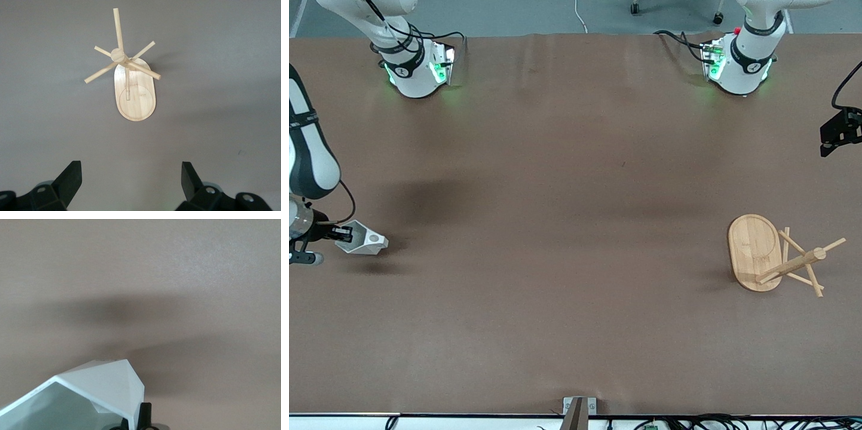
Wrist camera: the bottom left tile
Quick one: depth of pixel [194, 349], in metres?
0.231 metres
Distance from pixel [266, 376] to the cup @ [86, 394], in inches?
7.8 inches
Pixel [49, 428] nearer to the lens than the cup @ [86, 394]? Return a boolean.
False
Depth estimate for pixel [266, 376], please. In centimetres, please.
22.6 centimetres
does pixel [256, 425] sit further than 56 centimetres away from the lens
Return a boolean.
False
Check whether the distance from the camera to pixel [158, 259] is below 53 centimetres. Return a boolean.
True
